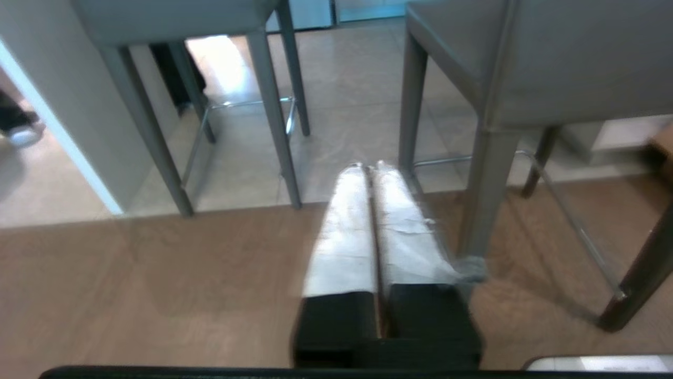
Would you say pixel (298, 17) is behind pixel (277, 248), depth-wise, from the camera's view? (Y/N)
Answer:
Y
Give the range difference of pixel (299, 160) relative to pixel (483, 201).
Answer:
Around 31.5 inches deeper.
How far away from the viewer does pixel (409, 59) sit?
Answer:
About 27.5 inches.
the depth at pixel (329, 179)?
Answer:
Maybe 45.4 inches.
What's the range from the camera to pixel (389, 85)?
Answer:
I'd say 64.1 inches.
